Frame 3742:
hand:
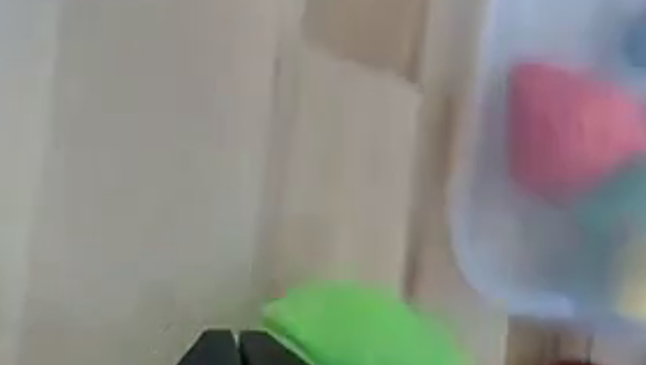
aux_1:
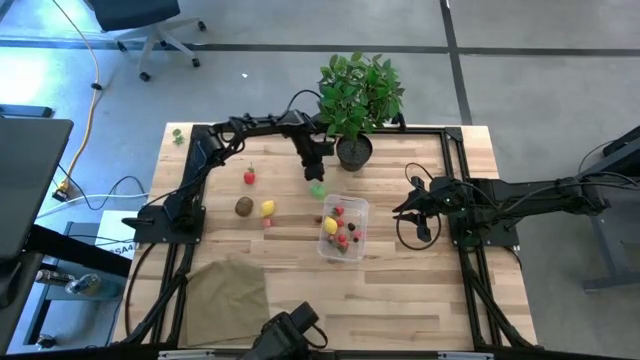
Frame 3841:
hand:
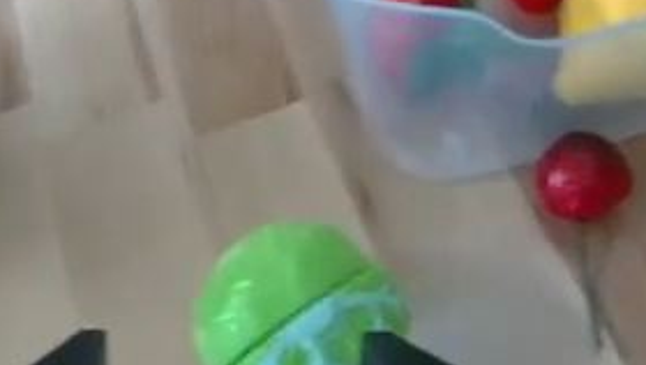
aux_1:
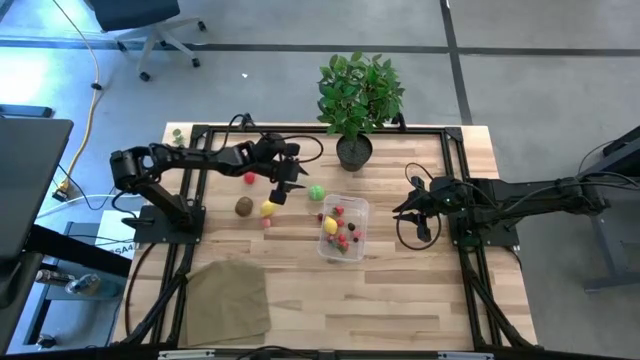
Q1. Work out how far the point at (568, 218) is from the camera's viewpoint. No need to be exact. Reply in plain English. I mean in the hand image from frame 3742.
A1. The camera sees the point at (568, 218) at a depth of 189 mm.

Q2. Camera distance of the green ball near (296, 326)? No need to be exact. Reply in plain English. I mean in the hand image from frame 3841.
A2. The camera is separated from the green ball near (296, 326) by 162 mm.

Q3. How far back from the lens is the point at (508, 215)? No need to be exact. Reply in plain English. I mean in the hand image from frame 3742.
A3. The distance from the camera to the point at (508, 215) comes out to 194 mm.

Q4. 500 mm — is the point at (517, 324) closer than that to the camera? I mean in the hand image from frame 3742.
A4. yes

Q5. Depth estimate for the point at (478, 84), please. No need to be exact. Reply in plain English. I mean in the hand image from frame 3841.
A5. The estimated depth of the point at (478, 84) from the camera is 190 mm.

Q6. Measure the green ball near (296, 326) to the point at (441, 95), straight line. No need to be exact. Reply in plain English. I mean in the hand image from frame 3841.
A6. From the green ball near (296, 326) to the point at (441, 95) it is 71 mm.

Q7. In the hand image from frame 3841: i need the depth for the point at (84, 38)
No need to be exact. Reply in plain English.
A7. The estimated depth of the point at (84, 38) from the camera is 262 mm.

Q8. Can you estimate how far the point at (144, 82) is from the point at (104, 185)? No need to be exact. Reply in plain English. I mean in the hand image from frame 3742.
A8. From the point at (104, 185) to the point at (144, 82) it is 19 mm.

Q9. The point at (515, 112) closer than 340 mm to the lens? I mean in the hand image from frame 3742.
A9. yes

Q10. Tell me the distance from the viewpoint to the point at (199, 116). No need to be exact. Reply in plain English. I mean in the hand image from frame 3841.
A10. The picture puts the point at (199, 116) at a depth of 238 mm.

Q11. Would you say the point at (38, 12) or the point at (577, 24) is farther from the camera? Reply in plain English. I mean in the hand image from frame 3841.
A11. Depth comparison of the point at (38, 12) and the point at (577, 24): the farther is the point at (38, 12).

